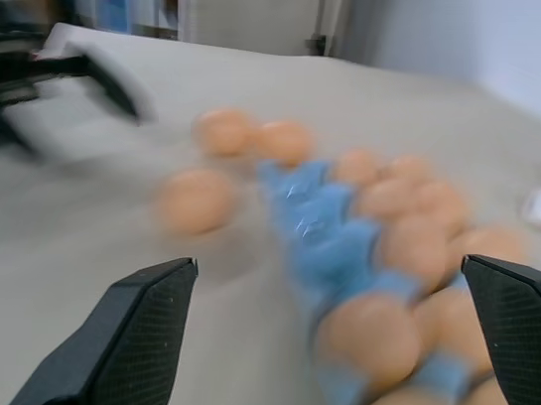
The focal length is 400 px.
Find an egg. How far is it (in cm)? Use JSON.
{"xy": [367, 335], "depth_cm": 16.8}
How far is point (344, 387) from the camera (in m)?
0.16
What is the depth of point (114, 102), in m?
0.30
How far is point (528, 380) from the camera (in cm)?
7.6
